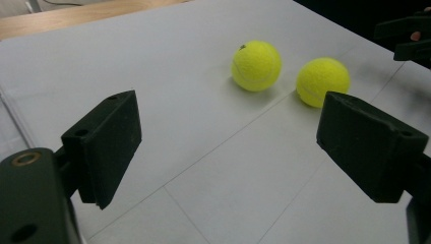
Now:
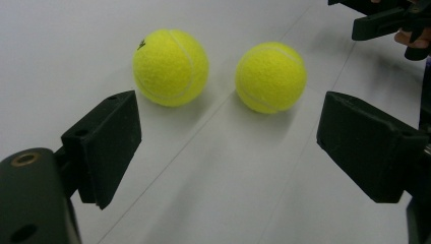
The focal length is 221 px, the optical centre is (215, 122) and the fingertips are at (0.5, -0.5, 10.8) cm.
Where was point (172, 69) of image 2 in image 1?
[262, 62]
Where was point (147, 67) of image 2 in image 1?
[246, 60]
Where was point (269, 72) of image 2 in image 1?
[324, 74]
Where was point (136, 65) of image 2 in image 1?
[238, 58]
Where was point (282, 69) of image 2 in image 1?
[333, 73]
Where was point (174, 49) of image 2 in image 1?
[264, 51]
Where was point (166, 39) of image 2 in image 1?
[259, 45]
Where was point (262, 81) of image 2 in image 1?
[318, 80]
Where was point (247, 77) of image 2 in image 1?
[307, 77]
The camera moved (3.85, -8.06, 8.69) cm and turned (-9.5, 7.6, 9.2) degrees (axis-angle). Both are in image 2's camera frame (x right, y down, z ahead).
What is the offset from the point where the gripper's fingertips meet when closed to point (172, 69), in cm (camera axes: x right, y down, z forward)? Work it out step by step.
Match in image 1: (262, 62)
Lens distortion: small
Without the rotation = (262, 62) rotated by (9.5, -7.6, -9.2) degrees = (220, 17)
Disparity in y = 17 - 69 = -52 px
Pixels from centre = 17 - 122 = -105 px
Depth = (focal length * move down - pixels from centre * move ahead) / disparity = (221 * (-8.06) - (-105) * 8.69) / (-52) = (-1781.26 - (-912.45)) / (-52) = -868.81 / (-52) = 16.7 cm
Right of the camera = (x - centre x) * depth / focal length = (172 - 215) * 16.7 / 221 = -3.2 cm
Down from the camera = (y - centre y) * depth / focal length = (69 - 122) * 16.7 / 221 = -4.0 cm
From the fingertips = (right, down, depth) - fingertips = (-3.2, -4.0, 16.7) - (0.5, -0.5, 10.8) = (-3.7, -3.5, 5.9) cm
Between the fingers? no
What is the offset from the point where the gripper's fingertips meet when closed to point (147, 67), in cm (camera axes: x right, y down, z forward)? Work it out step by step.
Match in image 1: (246, 60)
Lens distortion: small
Without the rotation = (246, 60) rotated by (9.5, -7.6, -9.2) degrees = (204, 17)
Disparity in x = 204 - 147 = 57 px
Pixels from centre = 204 - 215 = -11 px
Depth = (focal length * move right - pixels from centre * move ahead) / disparity = (221 * 3.85 - (-11) * 8.69) / 57 = (850.85 - (-95.59)) / 57 = 946.44 / 57 = 16.6 cm
Right of the camera = (x - centre x) * depth / focal length = (147 - 215) * 16.6 / 221 = -5.1 cm
Down from the camera = (y - centre y) * depth / focal length = (67 - 122) * 16.6 / 221 = -4.1 cm
From the fingertips = (right, down, depth) - fingertips = (-5.1, -4.1, 16.6) - (0.5, -0.5, 10.8) = (-5.6, -3.6, 5.8) cm
Between the fingers? no
